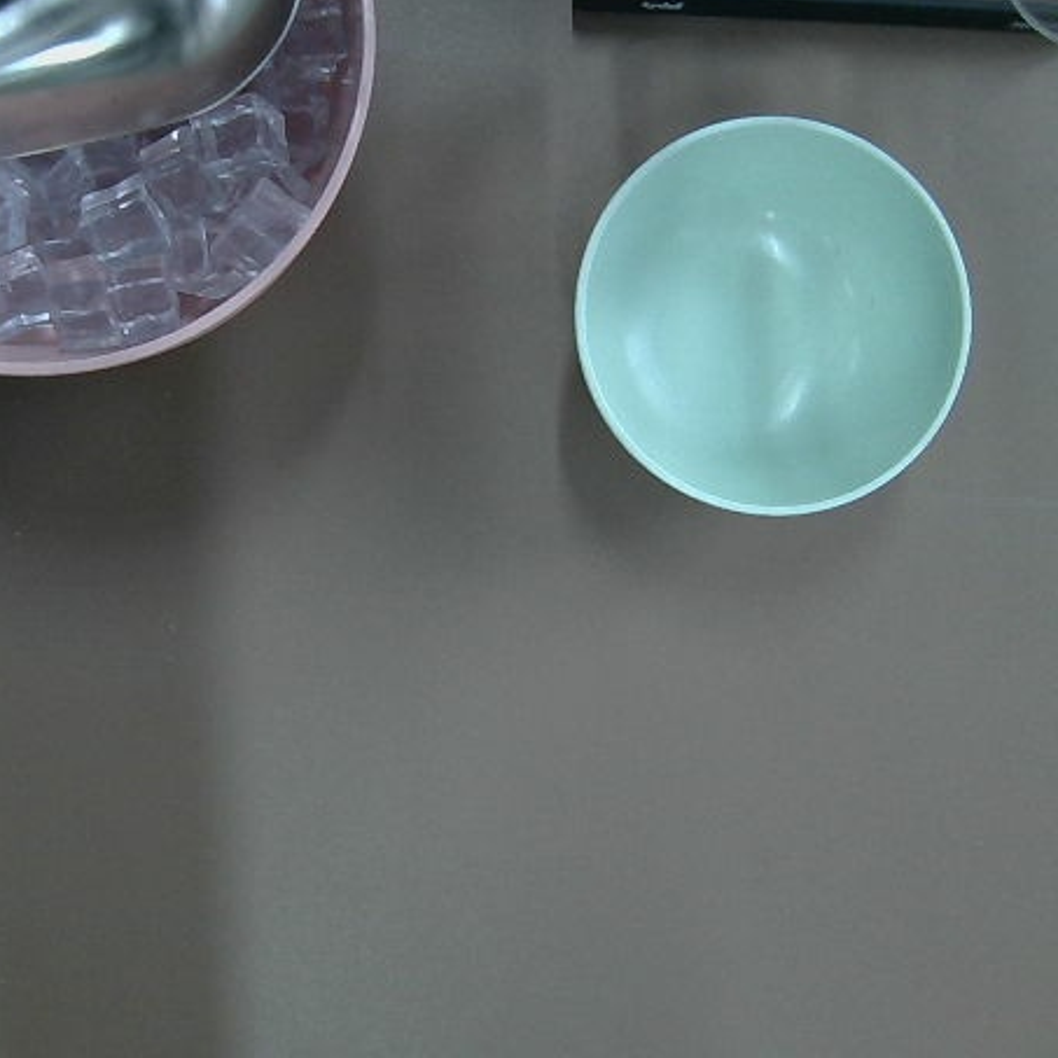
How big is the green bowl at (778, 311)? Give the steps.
Physical span ~ 13.7 cm
Opposite edges: (774, 117), (774, 514)
Span in pixels = 514 - 117 = 397 px
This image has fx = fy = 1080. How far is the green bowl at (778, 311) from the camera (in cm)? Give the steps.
Depth = focal length * physical span / span in pixels = 1080 * 13.7 / 397 = 37.3 cm
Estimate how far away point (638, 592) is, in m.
0.415
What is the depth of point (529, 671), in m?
0.412
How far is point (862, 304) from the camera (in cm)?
40.2
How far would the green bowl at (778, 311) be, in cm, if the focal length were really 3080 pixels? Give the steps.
Depth = focal length * physical span / span in pixels = 3080 * 13.7 / 397 = 106.3 cm
